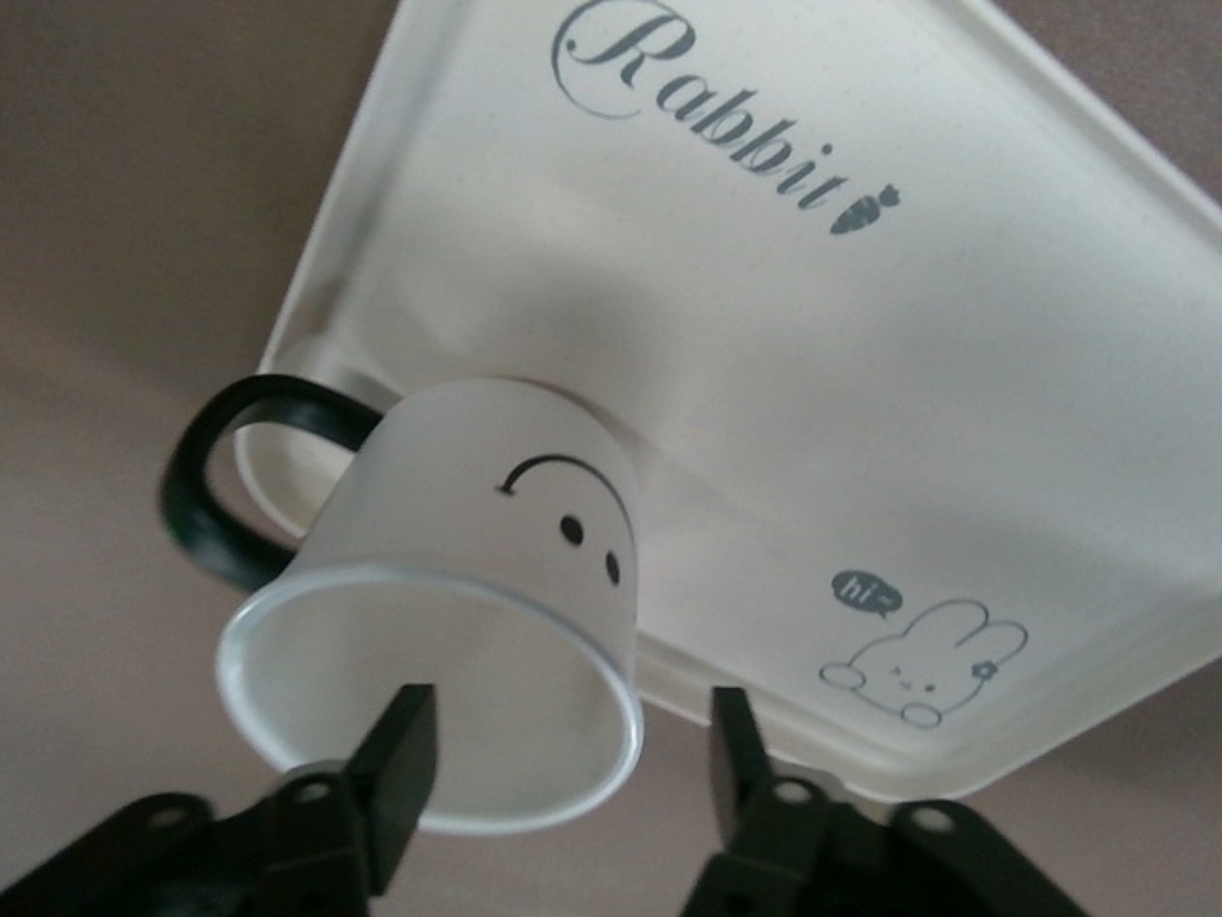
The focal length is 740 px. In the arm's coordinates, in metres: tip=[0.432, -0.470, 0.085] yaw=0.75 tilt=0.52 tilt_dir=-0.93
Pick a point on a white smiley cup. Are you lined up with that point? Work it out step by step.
White smiley cup: at (489, 535)
Spot straight below the gripper: (600, 504)
Error right in the image ~ -0.016 m
Error up in the image ~ 0.046 m, after correcting for the viewing angle (in raw pixels, the point is below the landing spot)
Image right, in the arm's axes = (cos(yaw), sin(yaw)) = (cos(0.75), sin(0.75)) = (0.732, 0.682)
Image up, in the arm's axes = (-sin(yaw), cos(yaw)) = (-0.682, 0.732)
Move = error right * image right + error up * image up = -0.016 * (0.732, 0.682) + 0.046 * (-0.682, 0.732) = (-0.043, 0.023) m
Target = tip + move = (0.432, -0.470) + (-0.043, 0.023) = (0.389, -0.447) m
Distance to move = sqrt((-0.043)**2 + 0.023**2) = 0.049 m
Lined up (within 0.02 m)? 0.049 >= 0.02, so no
